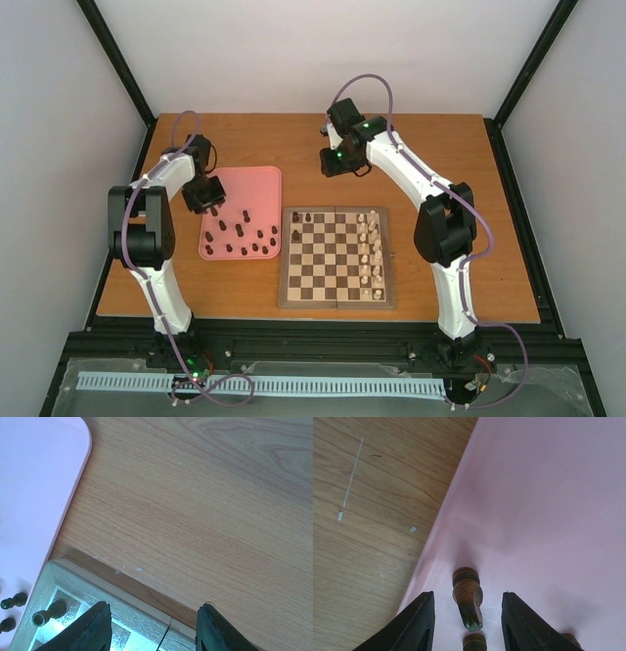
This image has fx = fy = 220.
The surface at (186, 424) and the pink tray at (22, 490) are 20.5 cm apart.
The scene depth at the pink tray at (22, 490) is 25.5 cm.
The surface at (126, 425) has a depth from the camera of 23.5 cm.
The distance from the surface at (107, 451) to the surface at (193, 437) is 9.4 cm.
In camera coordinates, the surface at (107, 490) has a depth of 23.8 cm.
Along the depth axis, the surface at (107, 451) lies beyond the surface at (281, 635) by 3.5 cm.
